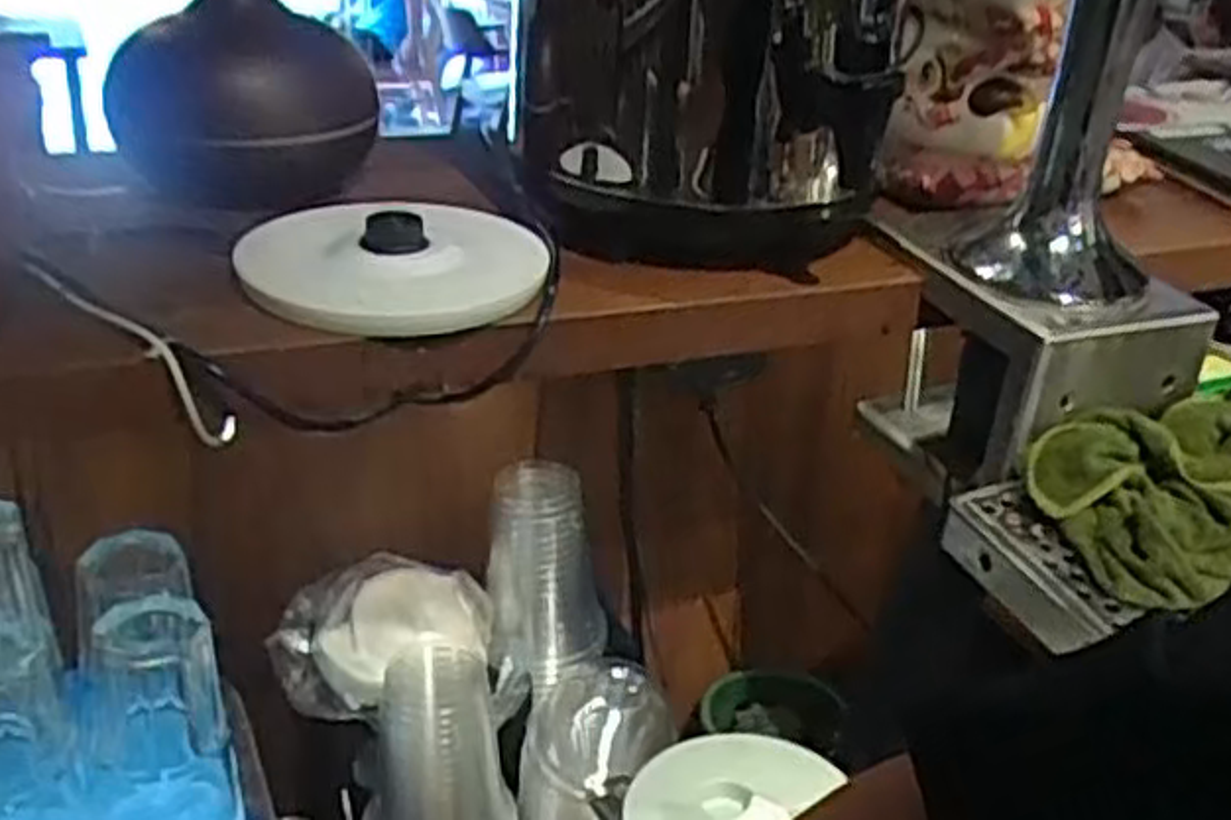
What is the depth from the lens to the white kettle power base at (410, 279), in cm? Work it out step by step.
Edge pixels: (232, 266), (551, 266)
Physical span parallel to the image plane ≈ 17.1 cm
Span in pixels = 551 − 232 = 319 px
Focal length ≈ 1220 px
Distance from the camera = focal length × physical span / span in pixels = 1220 × 17.1 / 319 = 65.4 cm
